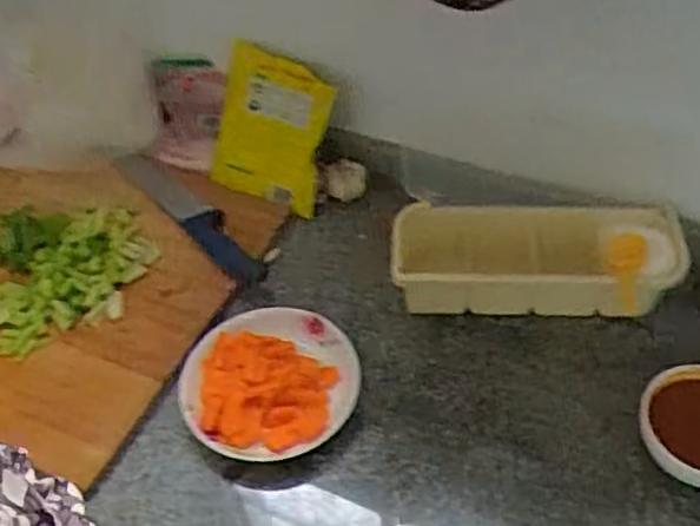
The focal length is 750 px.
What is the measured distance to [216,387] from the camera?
723 millimetres

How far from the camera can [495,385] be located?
0.76 m

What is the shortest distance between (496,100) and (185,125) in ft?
1.30

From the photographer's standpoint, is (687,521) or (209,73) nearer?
(687,521)

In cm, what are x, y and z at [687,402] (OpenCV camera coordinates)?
(30.6, 12.7, 67.7)

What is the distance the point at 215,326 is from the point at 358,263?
0.17 metres

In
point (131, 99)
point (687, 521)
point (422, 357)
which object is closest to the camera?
point (687, 521)

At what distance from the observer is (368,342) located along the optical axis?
0.78m

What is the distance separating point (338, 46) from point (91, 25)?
36.4 centimetres

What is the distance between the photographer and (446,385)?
0.75 metres

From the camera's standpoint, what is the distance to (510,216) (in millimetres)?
822

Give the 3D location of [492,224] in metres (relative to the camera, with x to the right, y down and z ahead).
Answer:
(0.159, -0.043, 0.834)

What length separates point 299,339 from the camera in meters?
0.76

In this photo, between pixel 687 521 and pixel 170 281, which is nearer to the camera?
pixel 687 521

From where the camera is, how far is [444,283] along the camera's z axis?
0.77 m

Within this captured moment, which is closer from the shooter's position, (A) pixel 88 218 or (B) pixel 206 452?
(B) pixel 206 452

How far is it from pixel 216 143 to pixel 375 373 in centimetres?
35.7

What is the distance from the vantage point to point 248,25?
2.586 ft

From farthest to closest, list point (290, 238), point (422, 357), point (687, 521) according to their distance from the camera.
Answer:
point (290, 238), point (422, 357), point (687, 521)

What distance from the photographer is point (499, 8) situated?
1.857ft

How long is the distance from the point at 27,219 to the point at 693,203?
2.515ft

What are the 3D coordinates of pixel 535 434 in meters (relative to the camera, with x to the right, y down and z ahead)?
(0.180, 0.166, 0.724)

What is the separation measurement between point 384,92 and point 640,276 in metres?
0.32
